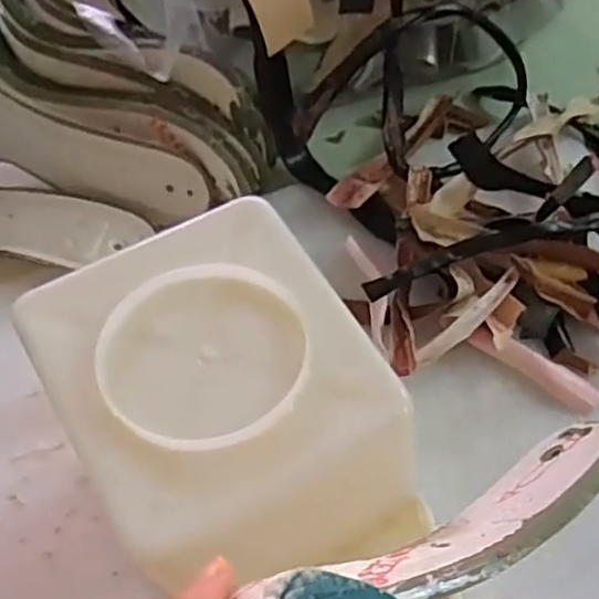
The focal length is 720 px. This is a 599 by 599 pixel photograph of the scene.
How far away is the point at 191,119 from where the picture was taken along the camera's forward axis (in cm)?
41.2

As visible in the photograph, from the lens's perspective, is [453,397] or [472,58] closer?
[453,397]

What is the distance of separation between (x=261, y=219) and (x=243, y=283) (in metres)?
0.03

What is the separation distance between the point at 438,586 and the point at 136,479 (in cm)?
9.5

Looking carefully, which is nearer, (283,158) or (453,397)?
(453,397)

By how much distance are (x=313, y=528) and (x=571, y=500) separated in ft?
0.27

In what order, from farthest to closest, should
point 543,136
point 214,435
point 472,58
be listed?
1. point 472,58
2. point 543,136
3. point 214,435

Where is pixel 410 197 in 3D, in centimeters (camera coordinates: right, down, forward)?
(6.2, -5.3, 40.2)

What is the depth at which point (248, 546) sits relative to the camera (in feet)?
0.69

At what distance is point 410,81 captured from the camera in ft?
1.62

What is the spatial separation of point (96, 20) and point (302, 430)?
0.31 meters

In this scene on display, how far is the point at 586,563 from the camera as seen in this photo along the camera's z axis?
0.951 feet

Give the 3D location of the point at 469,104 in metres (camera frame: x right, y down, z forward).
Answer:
(0.112, -0.123, 0.483)

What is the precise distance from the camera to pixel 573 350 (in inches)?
13.67

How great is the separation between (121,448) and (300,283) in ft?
0.26

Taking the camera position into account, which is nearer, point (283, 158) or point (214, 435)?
point (214, 435)

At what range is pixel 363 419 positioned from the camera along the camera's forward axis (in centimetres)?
22.4

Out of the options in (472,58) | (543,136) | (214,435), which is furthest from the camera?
(472,58)

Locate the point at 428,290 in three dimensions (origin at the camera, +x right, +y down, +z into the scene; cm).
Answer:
(6.7, -0.4, 37.3)

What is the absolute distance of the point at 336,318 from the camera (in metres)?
0.24

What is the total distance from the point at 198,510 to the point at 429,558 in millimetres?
70

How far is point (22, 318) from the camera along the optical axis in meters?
0.26

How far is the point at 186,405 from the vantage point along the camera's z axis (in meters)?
0.23
